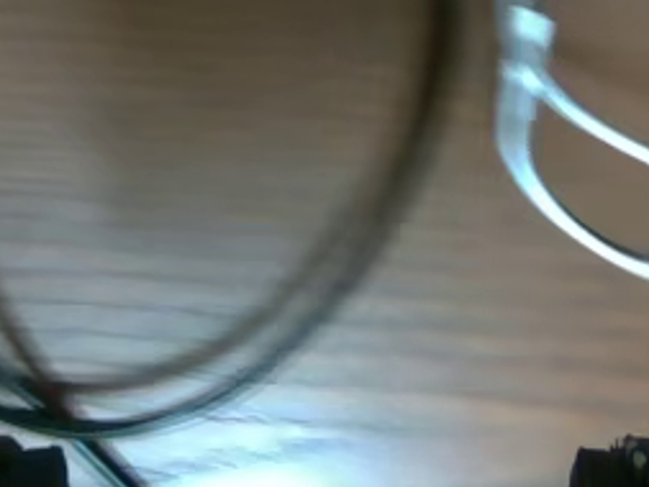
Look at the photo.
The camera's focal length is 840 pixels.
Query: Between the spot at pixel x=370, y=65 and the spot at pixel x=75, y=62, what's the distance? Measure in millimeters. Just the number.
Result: 70
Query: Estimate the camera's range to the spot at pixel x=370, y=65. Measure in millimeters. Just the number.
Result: 203
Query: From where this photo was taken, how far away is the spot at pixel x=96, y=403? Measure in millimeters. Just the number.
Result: 205
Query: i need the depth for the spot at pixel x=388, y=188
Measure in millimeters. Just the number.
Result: 208
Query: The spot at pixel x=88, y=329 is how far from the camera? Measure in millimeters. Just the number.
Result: 202
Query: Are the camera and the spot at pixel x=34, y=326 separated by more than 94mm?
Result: Yes
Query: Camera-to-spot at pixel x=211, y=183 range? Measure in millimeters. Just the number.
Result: 202
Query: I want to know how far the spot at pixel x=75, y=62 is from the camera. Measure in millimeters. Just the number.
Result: 194
